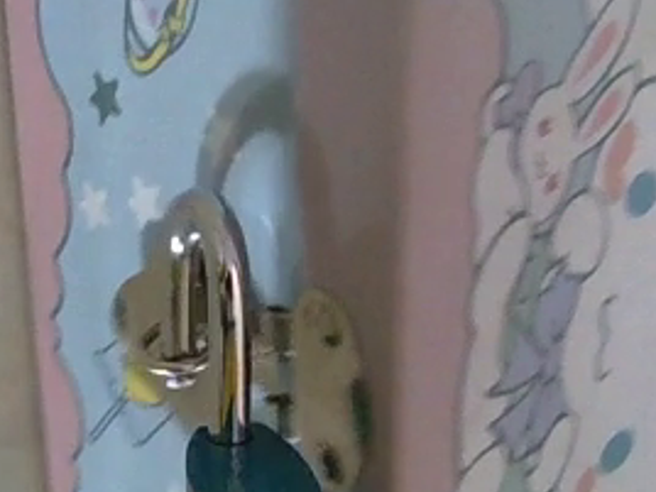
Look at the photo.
The camera sees the silver padlock @ (x=204, y=314) at a depth of 104 millimeters.
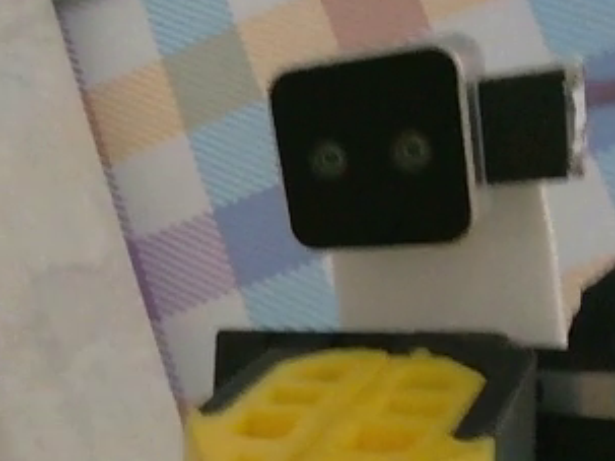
The camera sees the surface at (x=528, y=364) at a depth of 137 millimeters.
